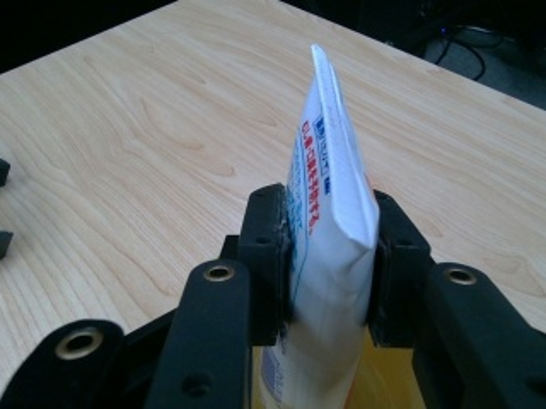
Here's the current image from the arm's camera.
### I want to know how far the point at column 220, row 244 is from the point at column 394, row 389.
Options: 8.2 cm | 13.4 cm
13.4 cm

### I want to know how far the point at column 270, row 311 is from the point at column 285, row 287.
0.6 cm

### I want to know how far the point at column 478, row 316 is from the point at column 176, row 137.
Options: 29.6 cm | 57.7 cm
29.6 cm

